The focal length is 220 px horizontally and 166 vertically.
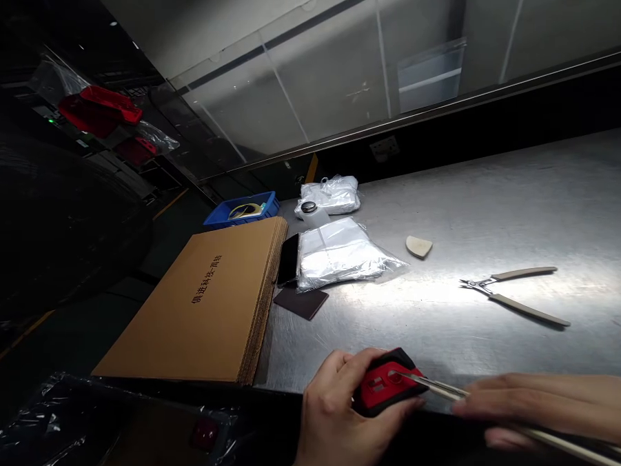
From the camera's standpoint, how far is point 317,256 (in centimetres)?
47.9

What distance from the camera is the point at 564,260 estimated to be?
364 mm

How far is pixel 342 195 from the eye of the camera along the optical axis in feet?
2.01

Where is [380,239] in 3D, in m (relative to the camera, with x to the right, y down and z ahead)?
(0.159, 0.020, 0.507)

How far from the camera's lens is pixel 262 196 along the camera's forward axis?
769 millimetres

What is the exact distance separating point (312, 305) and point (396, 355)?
21.6 centimetres

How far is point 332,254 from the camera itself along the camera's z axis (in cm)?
47.3

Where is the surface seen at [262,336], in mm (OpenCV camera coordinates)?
(-90, 258, 396)

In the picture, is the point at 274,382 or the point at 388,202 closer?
the point at 274,382

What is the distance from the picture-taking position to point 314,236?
1.765 ft

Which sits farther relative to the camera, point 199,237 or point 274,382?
point 199,237

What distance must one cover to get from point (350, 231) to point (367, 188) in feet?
0.86

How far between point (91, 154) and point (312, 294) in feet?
12.67

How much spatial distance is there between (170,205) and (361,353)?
3.87 meters

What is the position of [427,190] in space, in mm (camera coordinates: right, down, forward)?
(309, -149, 603)

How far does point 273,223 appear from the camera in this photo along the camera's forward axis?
24.30 inches

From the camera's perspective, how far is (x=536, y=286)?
0.34 m

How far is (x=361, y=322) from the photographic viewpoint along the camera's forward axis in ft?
1.21

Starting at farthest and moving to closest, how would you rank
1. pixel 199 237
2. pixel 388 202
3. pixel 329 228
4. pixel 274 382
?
pixel 199 237 > pixel 388 202 > pixel 329 228 > pixel 274 382

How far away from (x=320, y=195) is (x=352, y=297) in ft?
1.28

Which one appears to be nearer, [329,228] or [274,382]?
[274,382]

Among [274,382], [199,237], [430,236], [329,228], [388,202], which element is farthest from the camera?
[199,237]

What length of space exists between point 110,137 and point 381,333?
2.894ft
